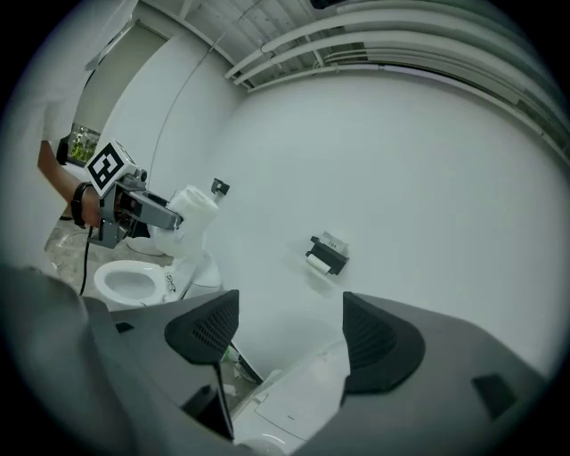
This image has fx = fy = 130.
Measured from the camera, pixel x=271, y=253 is 0.780 m away.
In this image, the depth of pixel x=328, y=223 is roughly 0.633 m.
Pixel x=190, y=176 appears at a camera distance of 1.744 m.
